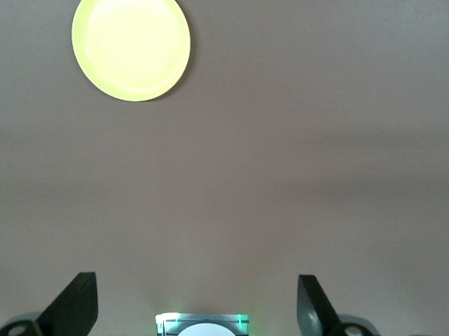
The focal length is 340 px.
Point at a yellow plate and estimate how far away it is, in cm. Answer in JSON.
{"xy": [130, 26], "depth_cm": 53.7}
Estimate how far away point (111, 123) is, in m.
0.590
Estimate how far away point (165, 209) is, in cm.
63.8
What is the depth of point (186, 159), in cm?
60.8
